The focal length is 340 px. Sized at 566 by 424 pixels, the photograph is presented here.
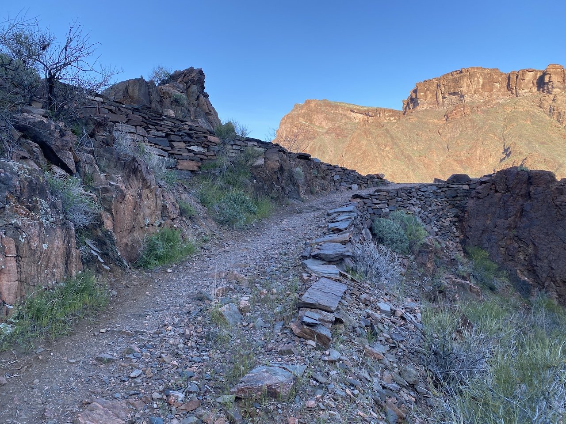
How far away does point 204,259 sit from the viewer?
600 cm

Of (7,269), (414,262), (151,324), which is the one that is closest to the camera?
(7,269)

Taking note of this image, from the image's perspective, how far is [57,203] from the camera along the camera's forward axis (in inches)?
153

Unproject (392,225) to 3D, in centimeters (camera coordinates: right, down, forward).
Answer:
(276, 35, 852)

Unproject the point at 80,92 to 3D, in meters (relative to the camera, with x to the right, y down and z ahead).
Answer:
(-3.71, -2.18, 6.21)

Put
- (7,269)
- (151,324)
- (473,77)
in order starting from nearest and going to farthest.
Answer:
(7,269) → (151,324) → (473,77)

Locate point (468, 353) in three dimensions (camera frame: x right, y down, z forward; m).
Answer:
(1.82, 1.40, 3.33)

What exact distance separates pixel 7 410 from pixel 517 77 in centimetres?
7494

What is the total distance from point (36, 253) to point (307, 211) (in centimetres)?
794

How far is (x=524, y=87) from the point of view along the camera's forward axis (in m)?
57.6

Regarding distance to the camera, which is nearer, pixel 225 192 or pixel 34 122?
pixel 34 122

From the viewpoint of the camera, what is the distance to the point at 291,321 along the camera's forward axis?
11.8 ft

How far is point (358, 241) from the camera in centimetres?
680

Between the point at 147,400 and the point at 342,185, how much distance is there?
526 inches

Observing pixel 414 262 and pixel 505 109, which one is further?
pixel 505 109

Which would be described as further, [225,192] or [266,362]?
[225,192]

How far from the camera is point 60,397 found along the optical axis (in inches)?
95.3

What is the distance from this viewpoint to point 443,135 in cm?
5403

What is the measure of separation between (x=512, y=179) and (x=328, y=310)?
365 inches

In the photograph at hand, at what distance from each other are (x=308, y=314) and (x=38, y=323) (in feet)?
8.32

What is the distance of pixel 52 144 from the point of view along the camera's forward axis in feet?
15.2

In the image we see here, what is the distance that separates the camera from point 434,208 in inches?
428

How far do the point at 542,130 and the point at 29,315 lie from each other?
189 ft
